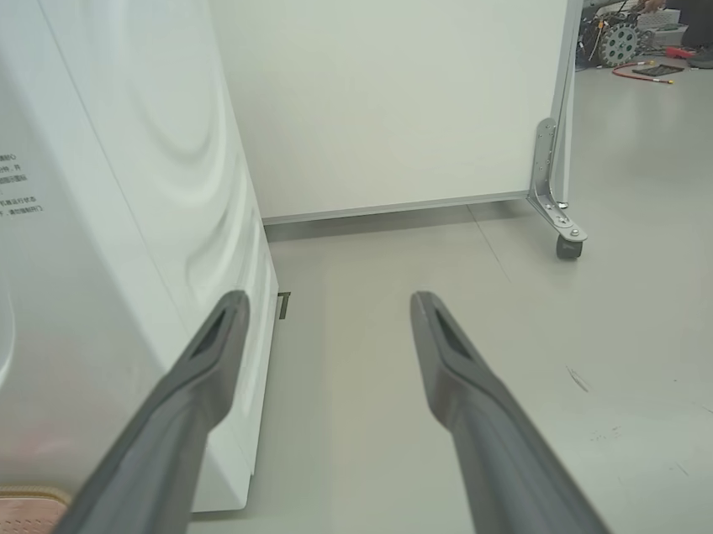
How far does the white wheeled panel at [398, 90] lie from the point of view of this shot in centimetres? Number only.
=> 81
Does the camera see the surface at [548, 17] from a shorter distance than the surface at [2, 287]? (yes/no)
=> No.
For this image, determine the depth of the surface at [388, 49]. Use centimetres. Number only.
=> 77
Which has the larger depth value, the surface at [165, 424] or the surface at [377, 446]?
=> surface at [377, 446]
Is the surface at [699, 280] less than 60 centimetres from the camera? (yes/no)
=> No.
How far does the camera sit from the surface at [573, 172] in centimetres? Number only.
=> 123
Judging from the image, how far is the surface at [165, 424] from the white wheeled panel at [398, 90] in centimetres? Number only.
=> 83
